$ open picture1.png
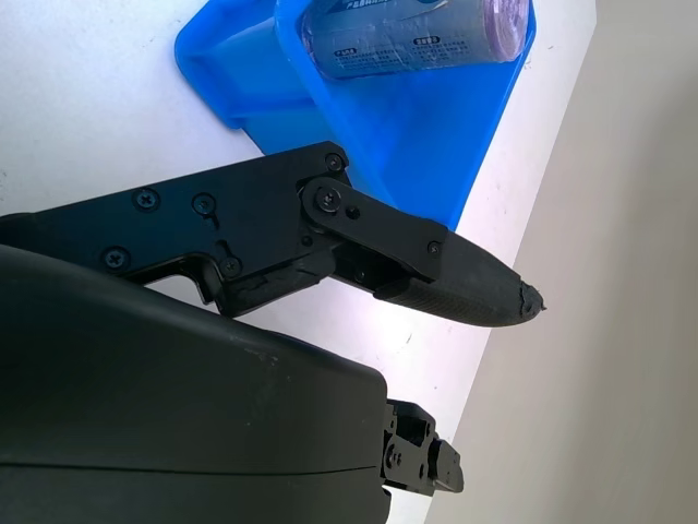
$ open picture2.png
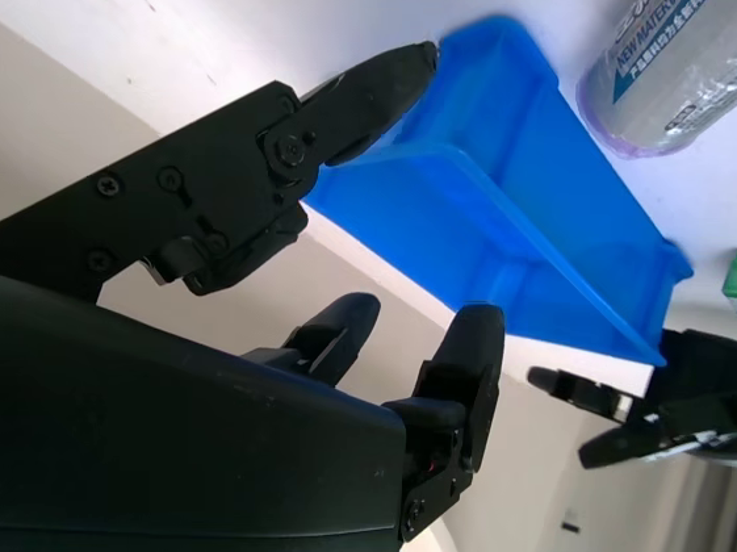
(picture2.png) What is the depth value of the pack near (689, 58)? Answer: approximately 161 millimeters
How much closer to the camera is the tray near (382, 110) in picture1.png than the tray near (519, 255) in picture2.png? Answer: 126 millimeters
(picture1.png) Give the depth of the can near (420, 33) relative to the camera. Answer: approximately 208 millimeters
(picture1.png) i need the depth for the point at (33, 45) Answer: approximately 154 millimeters
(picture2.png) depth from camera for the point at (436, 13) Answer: approximately 251 millimeters
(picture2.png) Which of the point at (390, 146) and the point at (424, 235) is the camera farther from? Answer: the point at (424, 235)
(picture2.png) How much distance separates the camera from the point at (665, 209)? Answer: approximately 321 millimeters
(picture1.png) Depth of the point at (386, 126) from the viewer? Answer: approximately 315 millimeters
